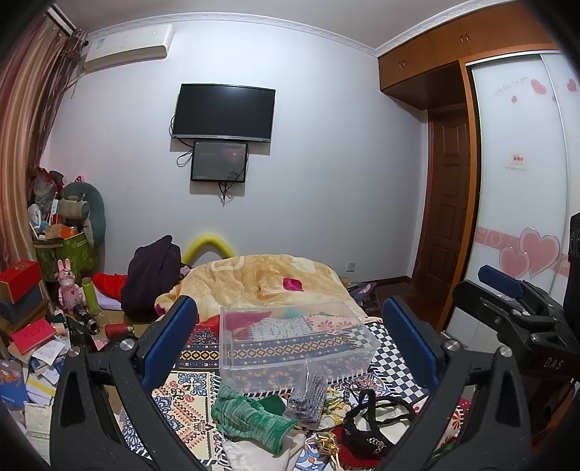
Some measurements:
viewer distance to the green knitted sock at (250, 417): 18.8 centimeters.
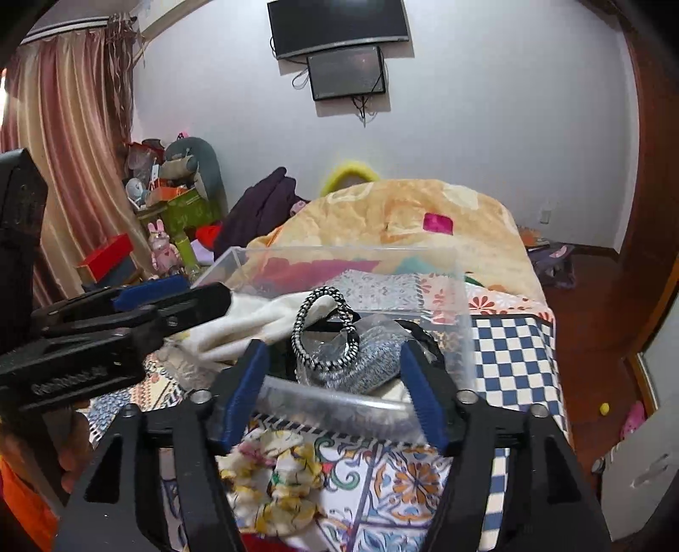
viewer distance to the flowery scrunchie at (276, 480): 14.0 centimeters.
